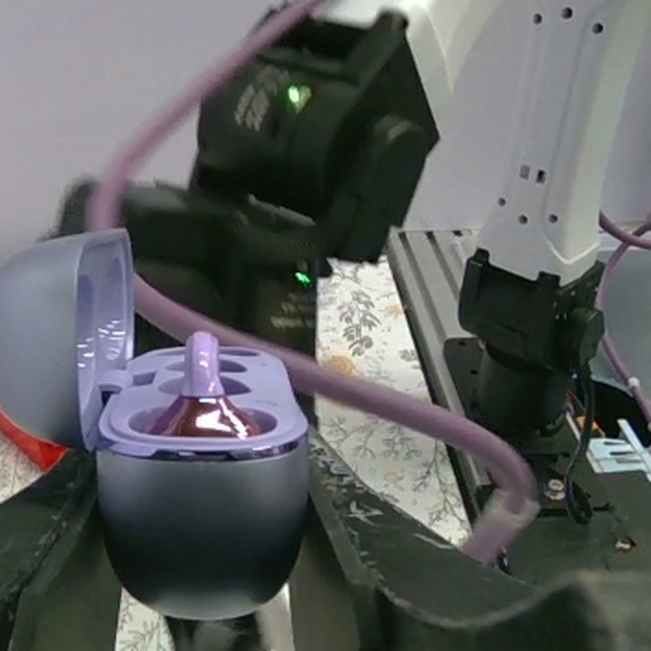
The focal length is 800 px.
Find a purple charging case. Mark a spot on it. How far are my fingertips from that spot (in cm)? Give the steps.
Where the fingertips would meet: pixel (204, 440), depth ≈ 14.9 cm
Purple charging case: pixel (203, 497), depth ≈ 10.2 cm
Forward = object depth - fingertip depth = 10.2 - 14.9 = -4.7 cm
Right of the fingertips ≈ 0.1 cm
Down from the fingertips ≈ 0.1 cm
Total distance = √(forward² + right² + down²) = √((-4.7)² + 0.1² + 0.1²) = 4.7 cm
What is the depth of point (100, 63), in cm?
76.7
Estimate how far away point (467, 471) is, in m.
0.57
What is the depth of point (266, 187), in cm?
29.6
